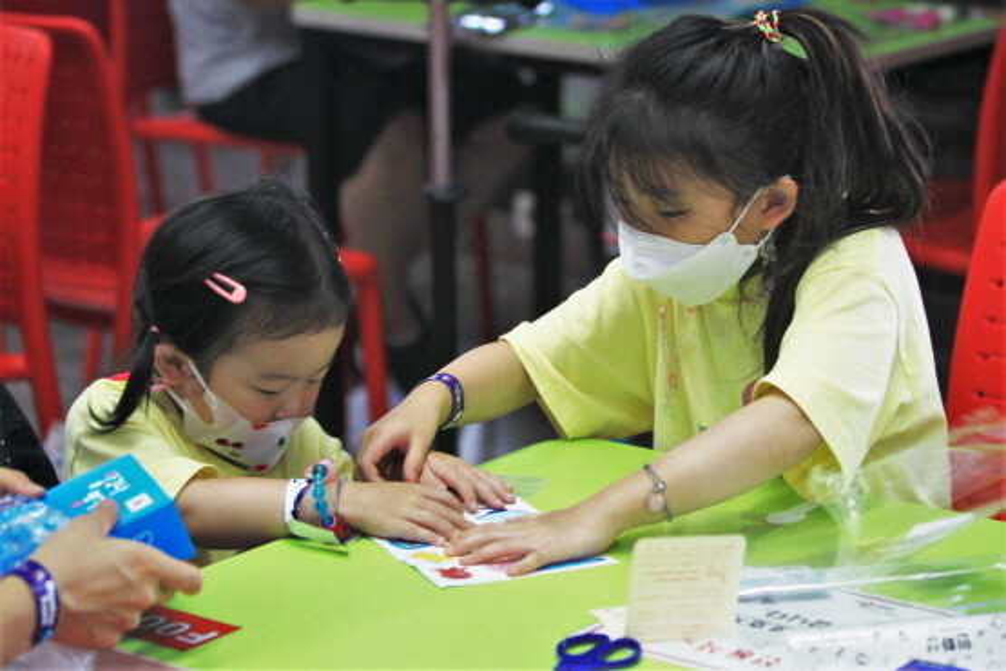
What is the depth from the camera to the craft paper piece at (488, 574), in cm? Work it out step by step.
Edge pixels: (375, 539), (614, 562)
True span parallel to the image plane ≈ 21.7 cm
Apparent span = √((614 - 375)² + (562 - 539)²) = 240 px
Focal length ≈ 2450 px
Depth = focal length × true span / apparent span = 2450 × 21.7 / 240 = 221.5 cm
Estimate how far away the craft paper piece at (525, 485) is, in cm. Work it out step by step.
Edge pixels: (499, 476), (546, 481)
True span parallel to the image plane ≈ 4.7 cm
Apparent span = √((546 - 499)² + (481 - 476)²) = 47 px
Depth = focal length × true span / apparent span = 2450 × 4.7 / 47 = 245.0 cm
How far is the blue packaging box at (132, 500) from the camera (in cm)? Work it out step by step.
Edge pixels: (49, 490), (196, 555)
True span parallel to the image plane ≈ 13.6 cm
Apparent span = √((196 - 49)² + (555 - 490)²) = 161 px
Depth = focal length × true span / apparent span = 2450 × 13.6 / 161 = 207.0 cm
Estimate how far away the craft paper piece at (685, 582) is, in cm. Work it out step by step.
Edge pixels: (628, 589), (739, 589)
True span parallel to the image plane ≈ 9.3 cm
Apparent span = 739 - 628 = 111 px
Depth = focal length × true span / apparent span = 2450 × 9.3 / 111 = 205.3 cm
